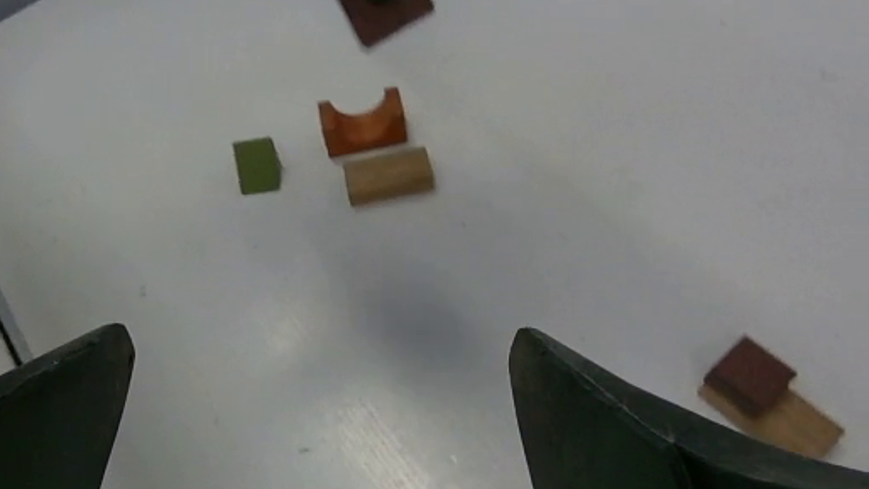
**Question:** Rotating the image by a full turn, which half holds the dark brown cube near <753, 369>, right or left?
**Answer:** right

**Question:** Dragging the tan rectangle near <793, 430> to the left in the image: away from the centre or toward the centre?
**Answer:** toward the centre

